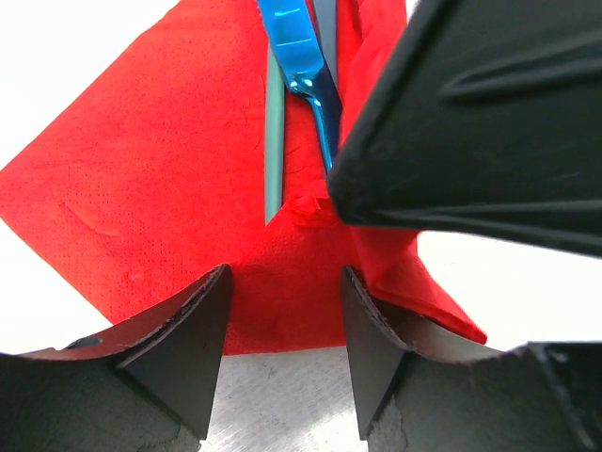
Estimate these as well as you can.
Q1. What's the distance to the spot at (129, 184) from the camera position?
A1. 15.5 cm

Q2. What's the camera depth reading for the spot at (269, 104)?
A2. 15.7 cm

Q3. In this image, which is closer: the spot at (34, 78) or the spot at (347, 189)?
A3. The spot at (347, 189)

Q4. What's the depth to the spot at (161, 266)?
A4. 15.4 cm

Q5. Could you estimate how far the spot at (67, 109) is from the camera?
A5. 15.6 cm

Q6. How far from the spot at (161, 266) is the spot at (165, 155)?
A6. 4.7 cm

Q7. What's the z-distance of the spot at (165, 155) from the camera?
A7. 15.7 cm

